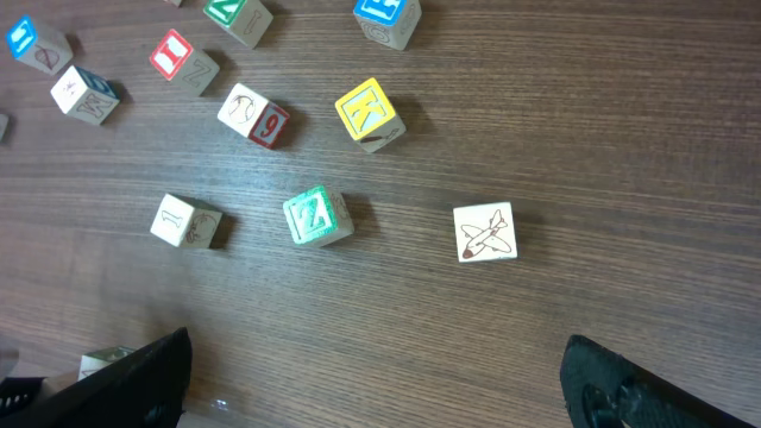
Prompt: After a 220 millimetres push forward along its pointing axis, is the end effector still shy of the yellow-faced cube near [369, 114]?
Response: No

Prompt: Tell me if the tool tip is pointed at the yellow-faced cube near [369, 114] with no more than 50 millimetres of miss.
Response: Yes

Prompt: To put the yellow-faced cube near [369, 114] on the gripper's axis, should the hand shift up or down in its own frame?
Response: Up

